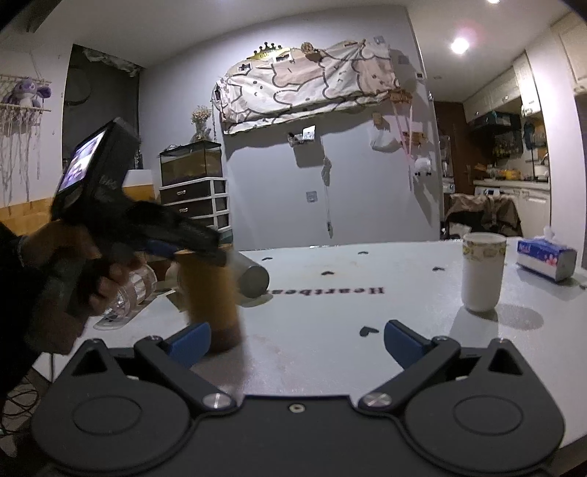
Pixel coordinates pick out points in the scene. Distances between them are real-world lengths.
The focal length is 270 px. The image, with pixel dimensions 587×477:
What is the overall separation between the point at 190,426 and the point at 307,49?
1.508m

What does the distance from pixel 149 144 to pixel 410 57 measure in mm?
1619

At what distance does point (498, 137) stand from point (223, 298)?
144.91 inches

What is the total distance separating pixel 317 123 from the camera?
1.242 meters

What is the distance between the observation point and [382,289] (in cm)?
43.5

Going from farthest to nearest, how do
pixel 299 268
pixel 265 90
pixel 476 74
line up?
pixel 476 74 → pixel 265 90 → pixel 299 268

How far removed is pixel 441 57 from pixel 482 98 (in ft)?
3.137

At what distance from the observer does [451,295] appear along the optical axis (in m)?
0.374

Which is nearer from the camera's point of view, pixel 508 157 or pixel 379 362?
pixel 379 362

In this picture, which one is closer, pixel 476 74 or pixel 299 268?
pixel 299 268

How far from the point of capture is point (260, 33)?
1157 mm

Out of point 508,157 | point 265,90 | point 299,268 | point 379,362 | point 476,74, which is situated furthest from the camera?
point 508,157

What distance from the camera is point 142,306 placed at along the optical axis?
45.3 cm

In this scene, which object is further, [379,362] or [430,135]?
[430,135]

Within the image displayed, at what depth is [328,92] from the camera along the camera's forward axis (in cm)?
115.4

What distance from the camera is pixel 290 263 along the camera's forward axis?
65.2 centimetres

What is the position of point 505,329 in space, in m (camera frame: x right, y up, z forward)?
(0.249, -0.090, 0.252)

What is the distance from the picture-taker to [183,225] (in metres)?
0.178

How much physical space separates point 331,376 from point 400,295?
21.1 cm

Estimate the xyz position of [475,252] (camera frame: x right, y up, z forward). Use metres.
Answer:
(0.217, 0.002, 0.287)

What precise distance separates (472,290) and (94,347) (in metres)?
0.376

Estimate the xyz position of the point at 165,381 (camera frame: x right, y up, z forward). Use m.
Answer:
(-0.037, -0.035, 0.063)

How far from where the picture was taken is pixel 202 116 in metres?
1.251
